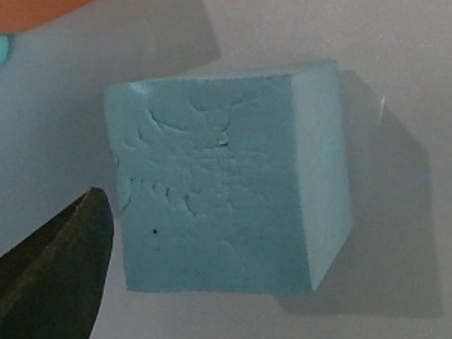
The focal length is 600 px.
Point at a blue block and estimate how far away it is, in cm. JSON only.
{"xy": [233, 168], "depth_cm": 16.1}
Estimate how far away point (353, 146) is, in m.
0.214
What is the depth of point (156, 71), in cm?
23.3
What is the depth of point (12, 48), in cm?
25.1
